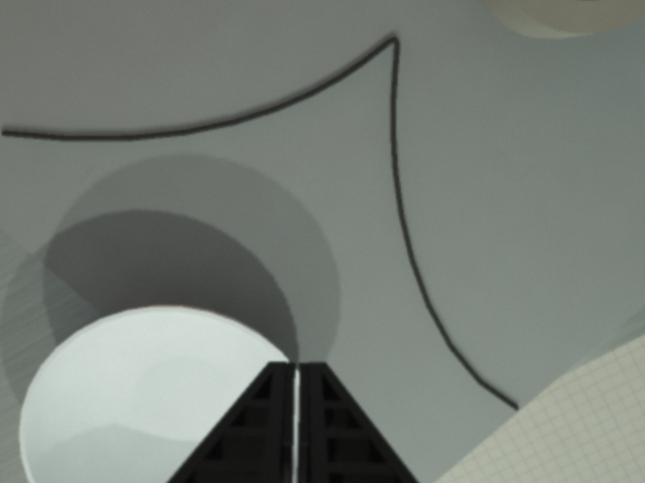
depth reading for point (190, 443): 16.9 inches.
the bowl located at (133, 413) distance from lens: 16.6 inches.
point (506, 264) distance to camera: 16.0 inches.
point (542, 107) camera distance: 15.0 inches.
